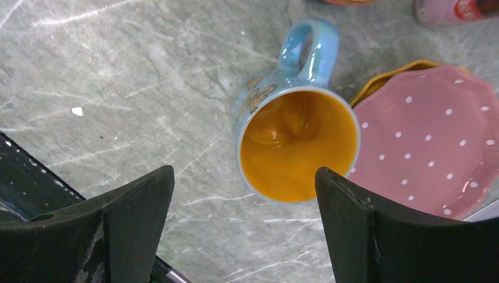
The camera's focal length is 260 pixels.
**Question:** How far should the hand move laterally to line up with the pink dotted plate seen at x=426, y=164?
(a) left by 20.3 cm
(b) right by 20.3 cm
**Answer:** (b) right by 20.3 cm

**Question:** Find the distance between the mug seen at x=296, y=129 and the camera.
(a) 27.2 cm
(b) 46.7 cm
(c) 15.9 cm
**Answer:** (a) 27.2 cm

**Question:** Sideways move to line up with the mug seen at x=296, y=129, please.
(a) left by 5.1 cm
(b) right by 5.1 cm
**Answer:** (b) right by 5.1 cm

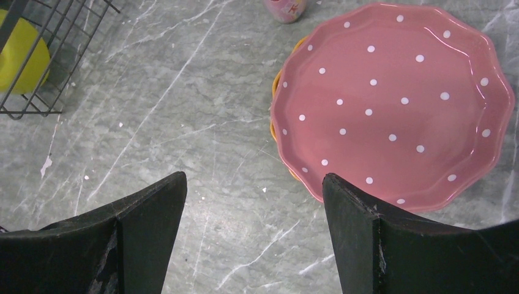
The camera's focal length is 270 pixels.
**Question:** How far should the hand move laterally to line up with the yellow bowl seen at x=16, y=48?
(a) right by 31.1 cm
(b) left by 31.1 cm
**Answer:** (b) left by 31.1 cm

**Question:** Find the distance between the yellow bowl seen at x=16, y=48 and the camera.
(a) 20.6 cm
(b) 12.6 cm
(c) 33.5 cm
(d) 54.7 cm
**Answer:** (c) 33.5 cm

**Question:** Sideways move to line up with the pink plate seen at x=393, y=104, please.
(a) left by 12.5 cm
(b) right by 12.5 cm
**Answer:** (b) right by 12.5 cm

